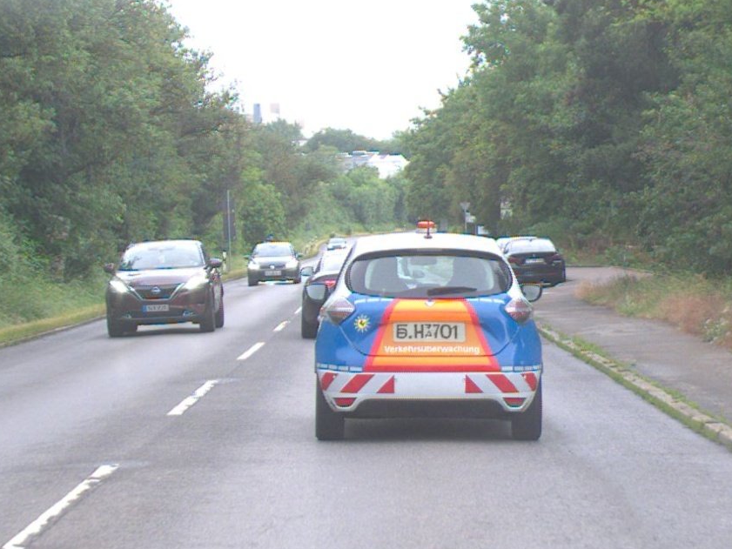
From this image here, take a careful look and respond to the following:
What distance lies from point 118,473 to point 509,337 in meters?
3.35

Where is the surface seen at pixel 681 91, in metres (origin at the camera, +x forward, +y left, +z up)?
(57.91, -6.14, 3.53)

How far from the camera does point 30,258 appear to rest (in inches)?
2955

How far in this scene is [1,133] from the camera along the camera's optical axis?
67.4m

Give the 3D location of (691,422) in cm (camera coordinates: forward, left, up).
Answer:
(2434, -266, -120)

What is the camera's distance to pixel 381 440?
21.9 metres

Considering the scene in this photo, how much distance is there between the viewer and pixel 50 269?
256ft

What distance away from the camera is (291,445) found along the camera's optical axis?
70.8 feet

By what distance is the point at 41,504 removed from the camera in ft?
56.7

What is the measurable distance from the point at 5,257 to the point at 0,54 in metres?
11.3

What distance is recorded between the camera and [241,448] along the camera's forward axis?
825 inches

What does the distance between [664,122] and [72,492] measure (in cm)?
4271

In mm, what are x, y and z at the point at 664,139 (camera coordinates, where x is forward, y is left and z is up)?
(58661, -5883, 2647)

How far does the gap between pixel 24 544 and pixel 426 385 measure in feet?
21.3

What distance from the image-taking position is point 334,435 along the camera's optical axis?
23044 mm

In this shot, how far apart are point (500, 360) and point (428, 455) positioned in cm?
88

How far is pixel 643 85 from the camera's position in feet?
211
